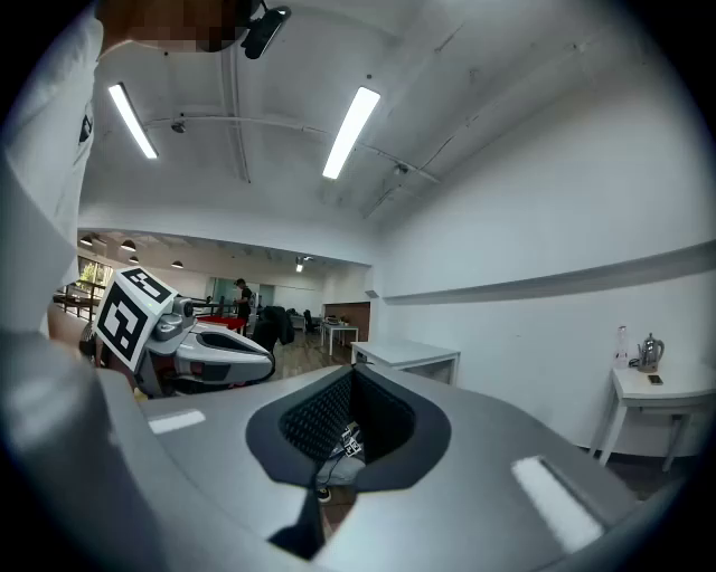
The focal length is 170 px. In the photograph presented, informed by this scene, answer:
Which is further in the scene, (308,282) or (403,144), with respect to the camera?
(308,282)

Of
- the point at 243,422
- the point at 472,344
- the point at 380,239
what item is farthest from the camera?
the point at 380,239

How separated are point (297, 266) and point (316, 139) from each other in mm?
4475

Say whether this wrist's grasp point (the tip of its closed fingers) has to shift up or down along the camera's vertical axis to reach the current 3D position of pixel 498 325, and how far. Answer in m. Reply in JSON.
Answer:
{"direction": "down", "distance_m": 0.390}

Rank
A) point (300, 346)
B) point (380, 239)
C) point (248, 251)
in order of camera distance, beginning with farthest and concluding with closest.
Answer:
point (248, 251) > point (300, 346) > point (380, 239)

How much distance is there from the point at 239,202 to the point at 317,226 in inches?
61.07

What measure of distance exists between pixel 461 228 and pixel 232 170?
3.817 m

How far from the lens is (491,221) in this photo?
1.423 meters

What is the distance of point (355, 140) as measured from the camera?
1417mm

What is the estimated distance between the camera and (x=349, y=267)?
5307 millimetres

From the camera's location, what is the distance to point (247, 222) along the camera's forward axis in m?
2.621

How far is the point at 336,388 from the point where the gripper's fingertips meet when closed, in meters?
0.021

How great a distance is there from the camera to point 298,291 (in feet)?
18.908

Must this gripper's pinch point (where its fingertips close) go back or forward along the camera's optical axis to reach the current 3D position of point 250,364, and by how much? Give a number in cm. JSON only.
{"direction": "forward", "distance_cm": 4.7}

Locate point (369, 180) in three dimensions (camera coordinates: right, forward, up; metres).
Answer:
(0.209, 2.577, 1.724)

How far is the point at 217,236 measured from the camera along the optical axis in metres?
2.388

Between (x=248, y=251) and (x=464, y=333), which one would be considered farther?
(x=248, y=251)

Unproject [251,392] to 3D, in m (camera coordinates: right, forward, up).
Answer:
(-0.048, 0.061, -0.050)

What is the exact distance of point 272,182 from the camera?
268.4cm

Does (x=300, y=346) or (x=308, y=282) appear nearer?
(x=300, y=346)

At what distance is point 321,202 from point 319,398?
11.868 feet

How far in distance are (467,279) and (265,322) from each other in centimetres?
223.7

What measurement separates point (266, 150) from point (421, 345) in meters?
3.649

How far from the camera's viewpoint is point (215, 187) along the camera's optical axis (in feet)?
7.796

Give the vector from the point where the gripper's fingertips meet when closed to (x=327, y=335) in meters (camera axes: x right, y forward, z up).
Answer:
(-1.060, 5.646, -1.838)

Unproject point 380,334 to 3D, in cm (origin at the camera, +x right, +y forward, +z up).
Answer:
(46.9, 324.6, -104.1)

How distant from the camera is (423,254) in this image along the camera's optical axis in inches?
93.50
